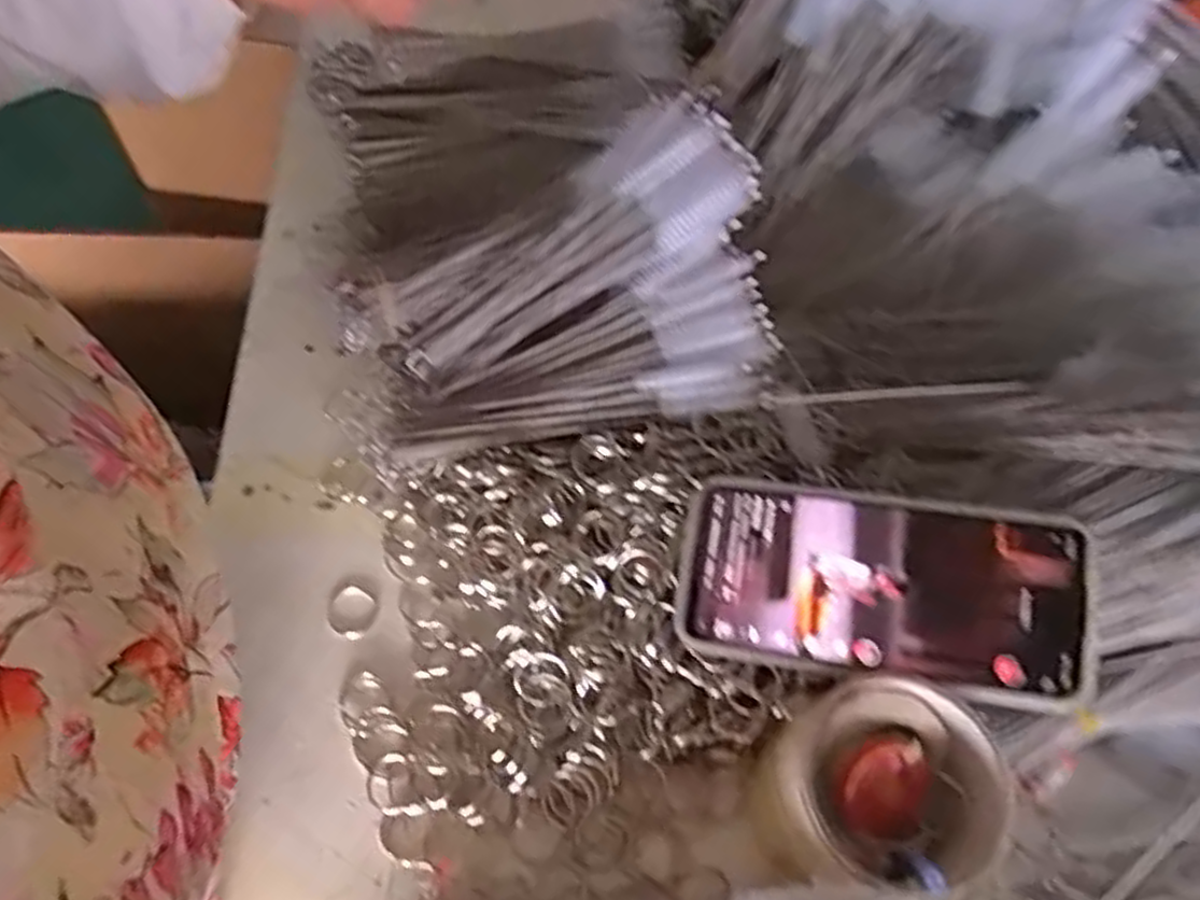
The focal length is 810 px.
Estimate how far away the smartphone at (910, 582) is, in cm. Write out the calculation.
Opposite edges: (680, 563), (1091, 622)
Physical size parallel to the image plane ≈ 17.8 cm
Apparent size = sqrt((1091 - 680)^2 + (622 - 563)^2) = 415 px
Depth = focal length * physical size / apparent size = 810 * 17.8 / 415 = 34.7 cm
